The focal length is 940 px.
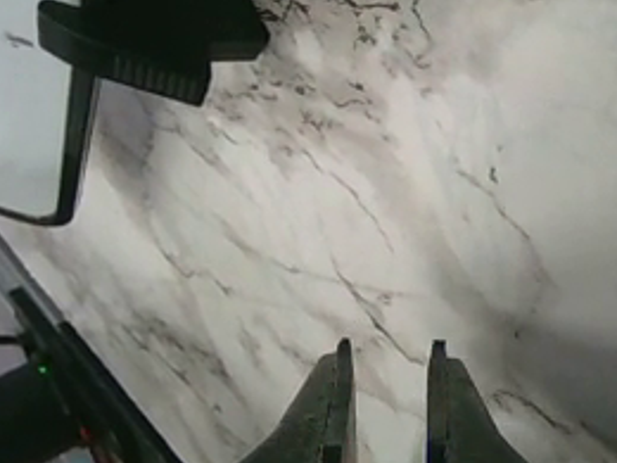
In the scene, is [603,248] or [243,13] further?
[243,13]

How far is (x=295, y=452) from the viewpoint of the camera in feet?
0.344

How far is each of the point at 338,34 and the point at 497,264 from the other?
4.7cm

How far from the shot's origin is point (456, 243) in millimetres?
150

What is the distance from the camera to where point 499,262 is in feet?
0.464

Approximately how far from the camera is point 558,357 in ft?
0.451

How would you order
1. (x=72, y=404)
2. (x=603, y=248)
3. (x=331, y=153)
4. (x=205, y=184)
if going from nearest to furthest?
(x=603, y=248) < (x=331, y=153) < (x=205, y=184) < (x=72, y=404)

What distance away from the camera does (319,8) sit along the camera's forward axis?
6.21 inches

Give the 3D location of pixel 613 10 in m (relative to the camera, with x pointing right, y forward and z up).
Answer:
(0.034, 0.100, 0.025)

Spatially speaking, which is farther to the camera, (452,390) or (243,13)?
(243,13)

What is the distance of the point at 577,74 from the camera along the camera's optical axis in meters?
0.109

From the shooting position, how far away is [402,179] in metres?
0.157

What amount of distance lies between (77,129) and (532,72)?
0.139 m

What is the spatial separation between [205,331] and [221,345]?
0.040 feet

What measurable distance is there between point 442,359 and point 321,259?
64 millimetres

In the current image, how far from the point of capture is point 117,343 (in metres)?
0.453

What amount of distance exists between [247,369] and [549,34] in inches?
7.47

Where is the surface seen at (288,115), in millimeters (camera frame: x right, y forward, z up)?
(-4, 186, 23)

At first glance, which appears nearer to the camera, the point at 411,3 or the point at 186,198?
the point at 411,3

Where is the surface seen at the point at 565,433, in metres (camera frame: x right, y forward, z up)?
(0.041, 0.144, -0.032)

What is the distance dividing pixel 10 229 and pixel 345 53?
0.480m

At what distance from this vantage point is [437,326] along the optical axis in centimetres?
16.8

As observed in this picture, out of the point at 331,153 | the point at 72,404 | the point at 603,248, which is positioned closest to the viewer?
the point at 603,248
